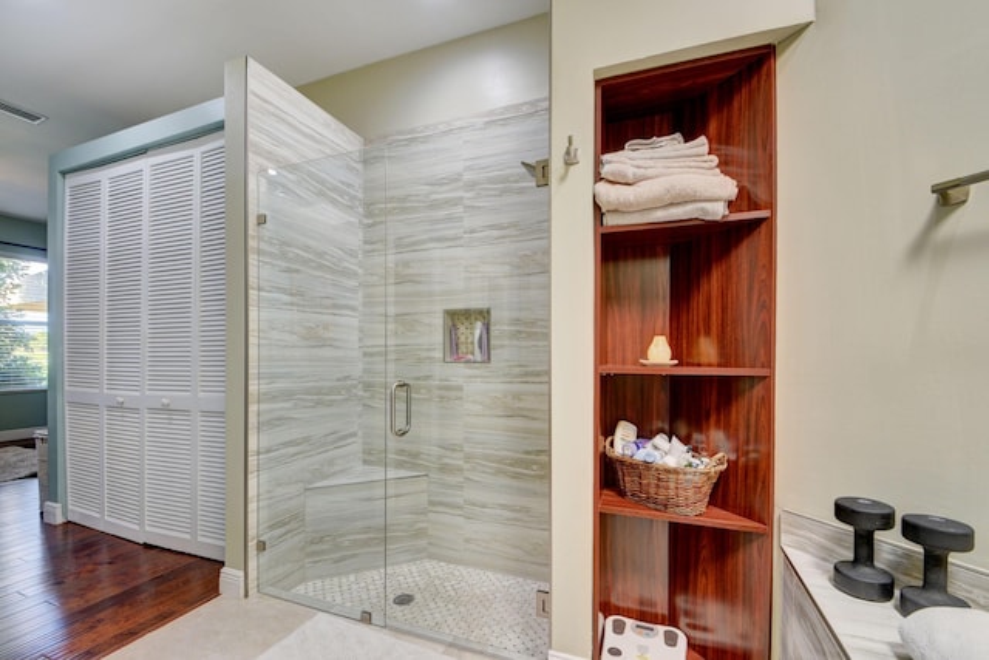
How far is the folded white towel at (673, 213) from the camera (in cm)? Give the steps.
Edge pixels: (602, 217), (728, 209)
Physical span: about 38.8 cm
Span in the image = sqrt((728 - 602)^2 + (217 - 209)^2) = 126 px
Focal length: about 430 px
Depth = focal length * physical span / span in the image = 430 * 38.8 / 126 = 132.4 cm
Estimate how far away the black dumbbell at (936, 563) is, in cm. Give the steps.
Edge pixels: (907, 513), (907, 615)
Physical span: about 21.7 cm
Span in the image = 615 - 513 = 102 px
Depth = focal length * physical span / span in the image = 430 * 21.7 / 102 = 91.5 cm
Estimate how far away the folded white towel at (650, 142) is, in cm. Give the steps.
Edge pixels: (623, 146), (683, 138)
Physical span: about 20.0 cm
Span in the image = sqrt((683 - 623)^2 + (146 - 138)^2) = 61 px
Depth = focal length * physical span / span in the image = 430 * 20.0 / 61 = 141.0 cm
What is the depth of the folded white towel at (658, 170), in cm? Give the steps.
Edge pixels: (599, 174), (718, 167)
Physical span: about 37.2 cm
Span in the image = sqrt((718 - 599)^2 + (174 - 167)^2) = 119 px
Depth = focal length * physical span / span in the image = 430 * 37.2 / 119 = 134.4 cm
